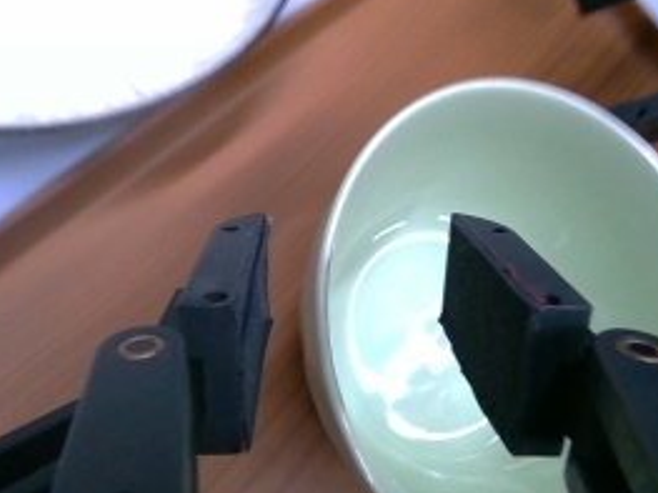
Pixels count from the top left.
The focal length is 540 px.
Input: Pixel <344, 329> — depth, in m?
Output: 0.179 m
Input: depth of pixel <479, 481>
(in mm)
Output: 170 mm
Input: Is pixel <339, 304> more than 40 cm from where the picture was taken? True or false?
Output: false
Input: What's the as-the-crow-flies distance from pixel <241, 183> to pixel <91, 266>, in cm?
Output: 5.4 cm
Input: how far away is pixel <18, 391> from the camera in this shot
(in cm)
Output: 14.7 cm
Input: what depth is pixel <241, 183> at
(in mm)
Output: 181 mm
